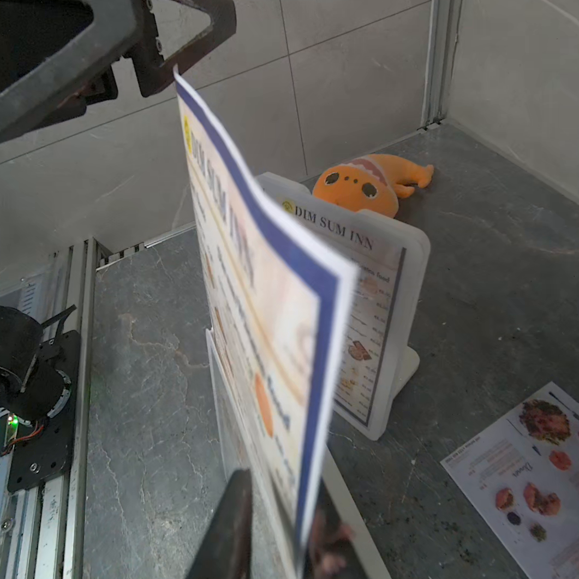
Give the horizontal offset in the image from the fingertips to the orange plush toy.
Right: 4.4 in.
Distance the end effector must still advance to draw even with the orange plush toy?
Approximately 16.9 in.
